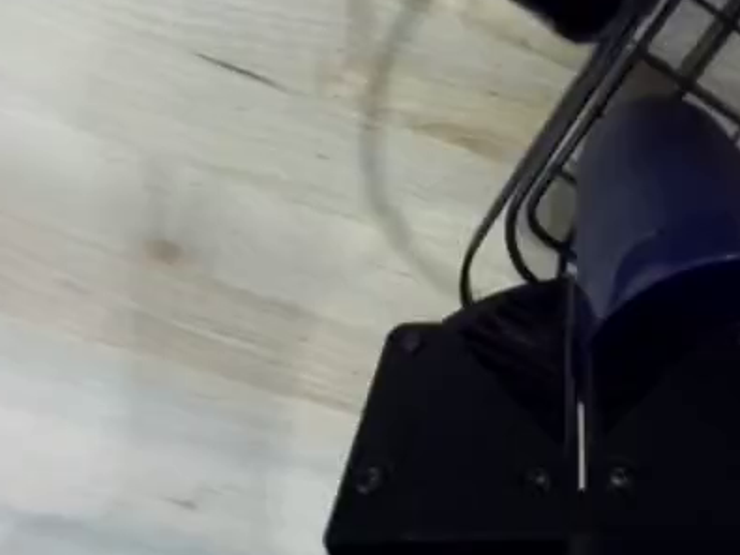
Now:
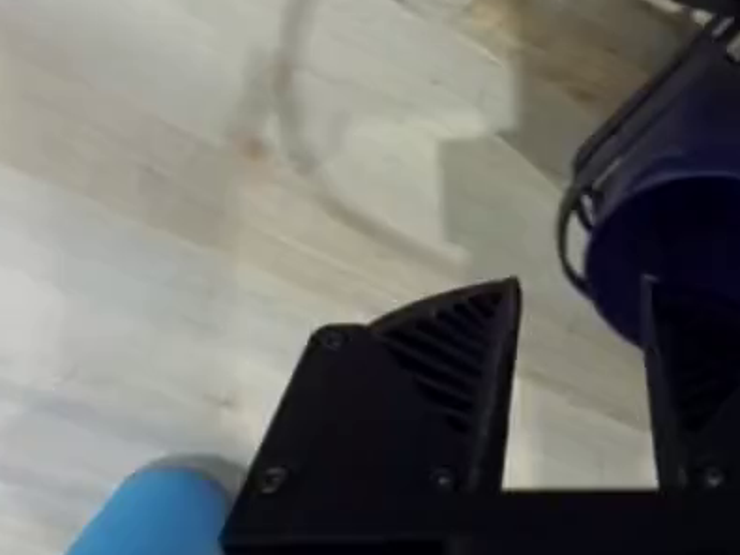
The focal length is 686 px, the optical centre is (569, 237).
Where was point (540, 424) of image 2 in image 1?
hidden
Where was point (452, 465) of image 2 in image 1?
on the gripper
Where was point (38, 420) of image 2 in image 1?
[25, 528]
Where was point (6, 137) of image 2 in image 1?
out of view
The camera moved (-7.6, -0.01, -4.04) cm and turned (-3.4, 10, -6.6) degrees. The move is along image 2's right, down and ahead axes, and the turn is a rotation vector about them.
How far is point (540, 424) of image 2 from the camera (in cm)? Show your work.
In image 1: hidden, so can't triangulate
Depth ≈ 37.4 cm
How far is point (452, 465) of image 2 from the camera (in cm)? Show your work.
In image 1: it moves with the camera, so can't triangulate
Depth ≈ 13.0 cm
